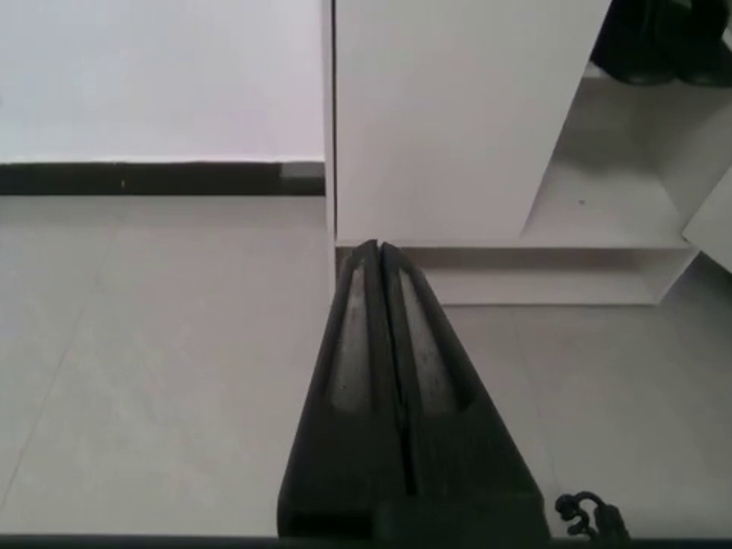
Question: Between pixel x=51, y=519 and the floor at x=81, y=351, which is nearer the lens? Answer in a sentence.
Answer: Looking at the floor at x=81, y=351 and pixel x=51, y=519, what sits nearer the lens is pixel x=51, y=519.

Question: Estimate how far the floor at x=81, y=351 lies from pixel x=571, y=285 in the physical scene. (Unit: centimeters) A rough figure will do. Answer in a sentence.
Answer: The real-world distance between pixel x=571, y=285 and the floor at x=81, y=351 is approximately 76 centimeters.

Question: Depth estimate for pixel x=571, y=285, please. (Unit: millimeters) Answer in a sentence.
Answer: Measured from the camera, pixel x=571, y=285 is 815 millimeters away.

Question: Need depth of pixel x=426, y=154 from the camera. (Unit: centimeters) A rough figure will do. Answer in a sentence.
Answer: From where the picture was taken, pixel x=426, y=154 is about 58 centimeters away.

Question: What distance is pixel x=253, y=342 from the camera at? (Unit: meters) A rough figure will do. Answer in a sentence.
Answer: Seen from the camera, pixel x=253, y=342 lies at a depth of 0.73 meters.

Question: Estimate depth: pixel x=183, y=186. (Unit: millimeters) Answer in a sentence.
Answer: Measured from the camera, pixel x=183, y=186 is 913 millimeters away.

